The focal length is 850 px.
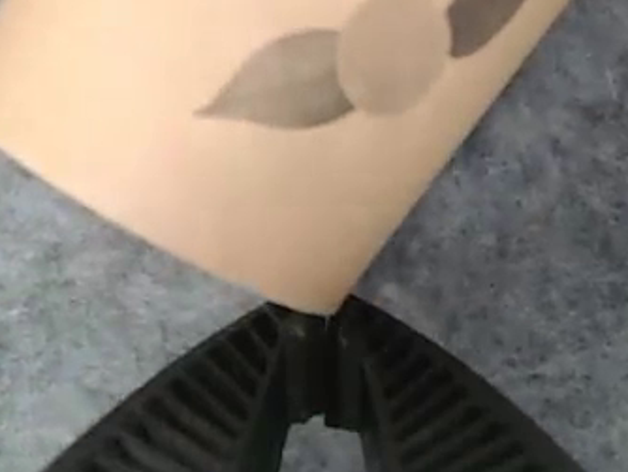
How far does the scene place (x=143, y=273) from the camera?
0.140 metres

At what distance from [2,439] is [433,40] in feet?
0.309

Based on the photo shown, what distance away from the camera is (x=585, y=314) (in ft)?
0.456

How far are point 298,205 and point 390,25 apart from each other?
2.3 centimetres

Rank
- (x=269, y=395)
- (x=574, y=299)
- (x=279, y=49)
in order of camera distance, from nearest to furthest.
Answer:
(x=279, y=49)
(x=269, y=395)
(x=574, y=299)

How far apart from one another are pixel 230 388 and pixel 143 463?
1.6cm

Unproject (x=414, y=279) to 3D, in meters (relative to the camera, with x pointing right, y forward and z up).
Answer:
(0.016, 0.139, -0.007)

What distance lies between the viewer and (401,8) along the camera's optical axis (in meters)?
0.088

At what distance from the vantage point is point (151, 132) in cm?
9.2

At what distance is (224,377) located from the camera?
0.110m

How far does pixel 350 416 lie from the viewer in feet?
0.388

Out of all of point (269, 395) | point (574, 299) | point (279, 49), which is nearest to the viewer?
point (279, 49)

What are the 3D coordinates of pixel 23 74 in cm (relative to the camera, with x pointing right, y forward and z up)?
(-3.2, 9.6, 1.8)

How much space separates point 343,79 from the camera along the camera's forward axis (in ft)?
0.297

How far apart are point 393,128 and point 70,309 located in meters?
0.069

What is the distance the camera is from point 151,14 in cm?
8.9

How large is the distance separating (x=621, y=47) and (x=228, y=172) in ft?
0.264

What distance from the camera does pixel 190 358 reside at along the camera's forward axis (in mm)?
113

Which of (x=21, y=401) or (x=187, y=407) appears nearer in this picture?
(x=187, y=407)

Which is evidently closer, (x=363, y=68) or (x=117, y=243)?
(x=363, y=68)

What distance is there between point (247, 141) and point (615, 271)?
0.075m

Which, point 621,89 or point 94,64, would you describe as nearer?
point 94,64

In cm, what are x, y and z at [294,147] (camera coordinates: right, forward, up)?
(-0.2, 9.3, 1.0)
